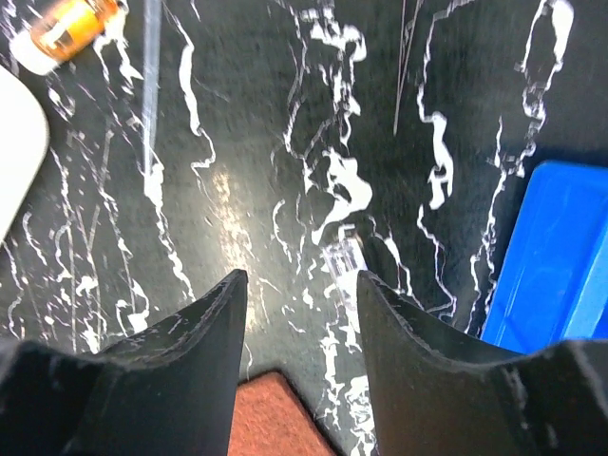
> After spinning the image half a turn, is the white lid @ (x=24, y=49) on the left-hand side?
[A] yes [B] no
B
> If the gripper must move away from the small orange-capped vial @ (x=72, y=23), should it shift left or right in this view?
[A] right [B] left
A
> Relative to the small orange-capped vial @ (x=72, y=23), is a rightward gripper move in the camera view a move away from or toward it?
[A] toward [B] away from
B
